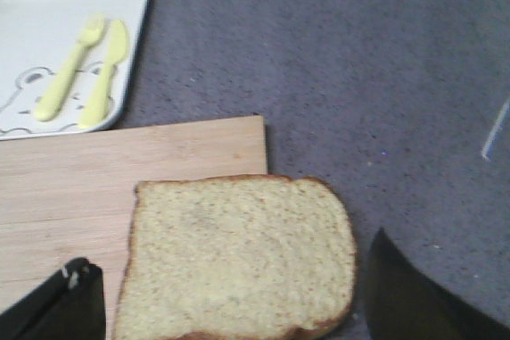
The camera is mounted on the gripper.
From the viewpoint of this photo, the bamboo cutting board located at [31, 204] is 0.33 m away.
The bread located at [241, 265] sits 0.15 m from the gripper's fingertips.
The lateral correction needed for the bamboo cutting board located at [31, 204] is to the left.
